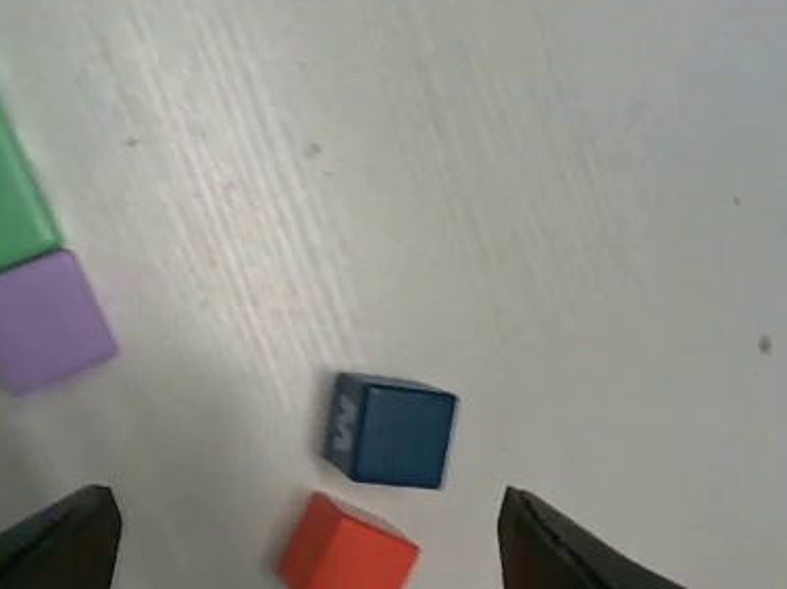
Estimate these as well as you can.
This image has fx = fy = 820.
Input: To grab the purple cube seen at (34, 313), should the gripper move toward the left or right side of the image?
Output: left
Input: If a reach ended at the purple cube seen at (34, 313) instead of the dark blue cube seen at (390, 425), which way must the arm go to fix it, right or left?
Output: right
